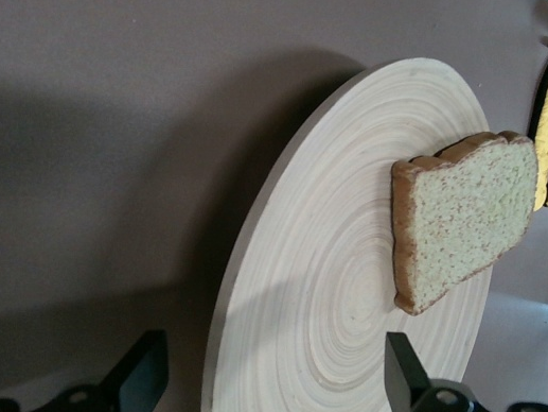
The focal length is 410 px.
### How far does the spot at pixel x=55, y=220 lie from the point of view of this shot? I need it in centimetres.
14.8 centimetres

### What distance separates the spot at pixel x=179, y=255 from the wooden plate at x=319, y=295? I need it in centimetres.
9.3 centimetres

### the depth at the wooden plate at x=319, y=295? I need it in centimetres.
24.2 centimetres

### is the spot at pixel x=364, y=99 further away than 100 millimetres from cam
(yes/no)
yes

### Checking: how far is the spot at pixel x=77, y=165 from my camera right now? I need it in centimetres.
15.1 centimetres

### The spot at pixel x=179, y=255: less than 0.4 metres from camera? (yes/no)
yes

